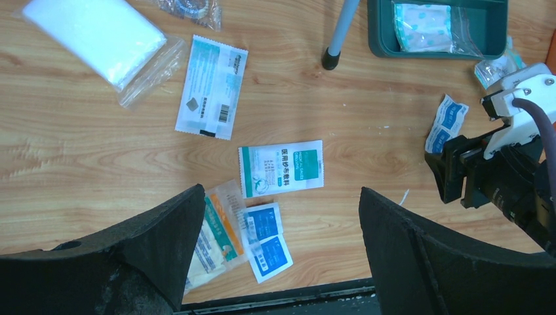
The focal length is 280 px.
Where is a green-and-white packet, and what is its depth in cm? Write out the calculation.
Position in the image: (280, 167)
Opposite edges: (241, 172), (322, 165)
Apparent size = √((322 - 241)² + (172 - 165)²) = 81 px
Actual size ≈ 10.2 cm
Depth = focal length · actual size / apparent size = 280 · 10.2 / 81 = 35.3 cm
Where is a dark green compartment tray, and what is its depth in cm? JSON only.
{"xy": [491, 37], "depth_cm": 41.0}
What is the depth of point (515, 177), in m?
0.262
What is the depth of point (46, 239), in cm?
27.5
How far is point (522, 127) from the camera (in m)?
0.249
